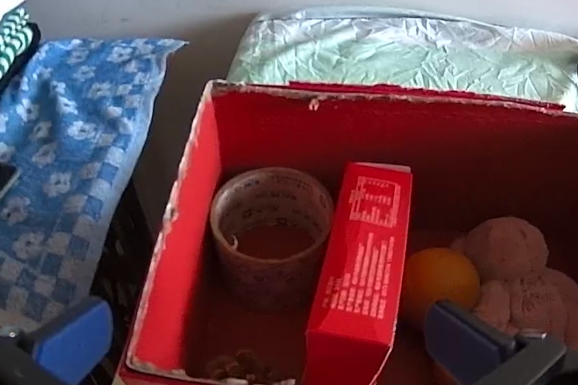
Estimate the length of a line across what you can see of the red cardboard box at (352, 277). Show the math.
Actual span ≈ 4.4 cm
Edge pixels: (320, 272), (401, 285)
Apparent span = √((401 − 320)² + (285 − 272)²) = 82 px
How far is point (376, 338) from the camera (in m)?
0.222
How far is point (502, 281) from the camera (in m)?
0.295
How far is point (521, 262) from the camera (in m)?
0.292
